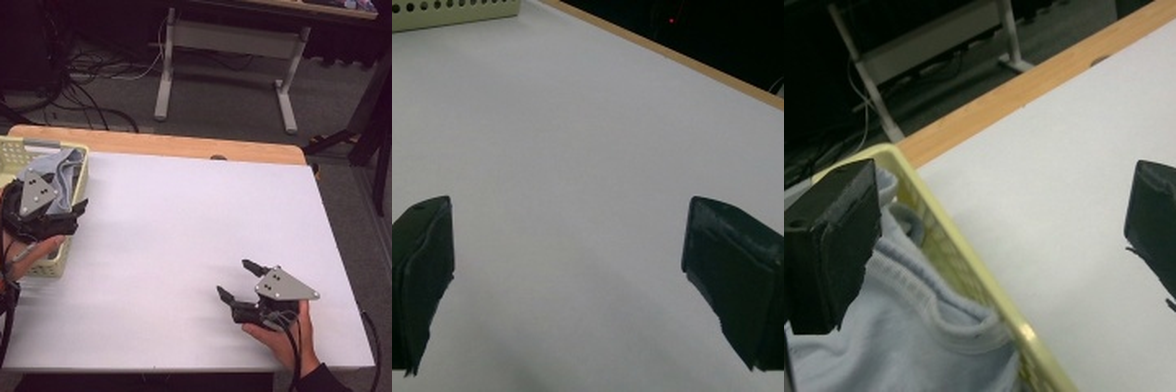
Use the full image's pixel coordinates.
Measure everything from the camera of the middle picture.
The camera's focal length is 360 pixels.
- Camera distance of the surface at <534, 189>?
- 21.2 centimeters
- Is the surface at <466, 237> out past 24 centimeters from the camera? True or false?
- false
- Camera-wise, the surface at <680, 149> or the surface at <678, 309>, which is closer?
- the surface at <678, 309>
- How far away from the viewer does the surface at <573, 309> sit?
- 16.1 centimeters
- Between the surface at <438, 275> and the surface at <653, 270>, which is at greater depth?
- the surface at <653, 270>
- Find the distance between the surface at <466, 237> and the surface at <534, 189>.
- 5.4 centimeters
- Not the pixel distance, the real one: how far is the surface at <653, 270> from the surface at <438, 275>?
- 13.1 centimeters
